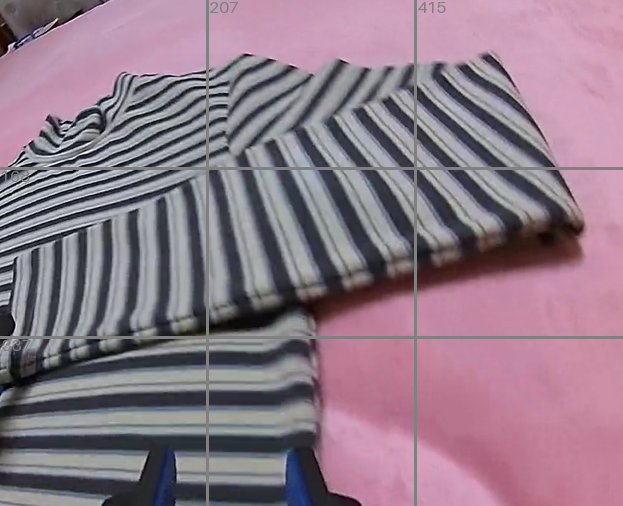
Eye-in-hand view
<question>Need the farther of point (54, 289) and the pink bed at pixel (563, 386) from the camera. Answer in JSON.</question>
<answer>{"answer": "point (54, 289)"}</answer>
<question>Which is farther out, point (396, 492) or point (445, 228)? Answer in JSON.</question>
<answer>{"answer": "point (445, 228)"}</answer>
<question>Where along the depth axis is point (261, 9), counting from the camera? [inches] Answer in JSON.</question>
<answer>{"answer_in": 20.7}</answer>
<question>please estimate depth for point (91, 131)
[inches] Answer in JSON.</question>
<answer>{"answer_in": 14.5}</answer>
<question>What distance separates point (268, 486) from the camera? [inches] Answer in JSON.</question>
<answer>{"answer_in": 5.4}</answer>
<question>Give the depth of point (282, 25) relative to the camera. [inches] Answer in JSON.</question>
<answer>{"answer_in": 17.4}</answer>
